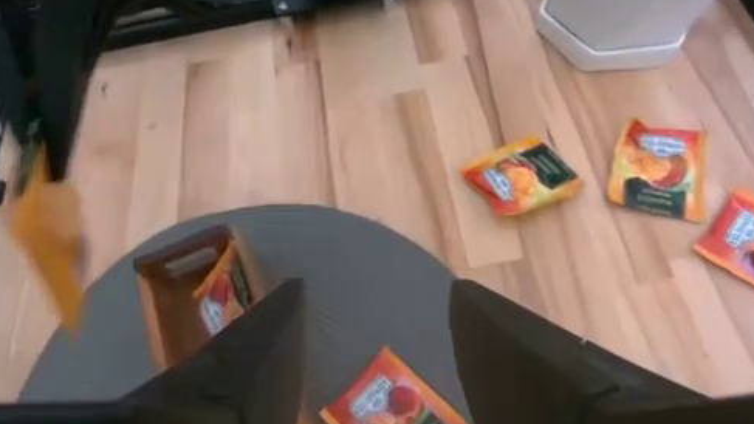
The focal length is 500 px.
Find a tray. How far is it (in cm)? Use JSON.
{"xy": [178, 311], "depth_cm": 37.9}
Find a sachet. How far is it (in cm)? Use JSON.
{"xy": [394, 421], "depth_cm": 32.7}
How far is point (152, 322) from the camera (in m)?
0.341
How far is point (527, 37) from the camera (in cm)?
46.8
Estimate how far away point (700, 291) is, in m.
0.343
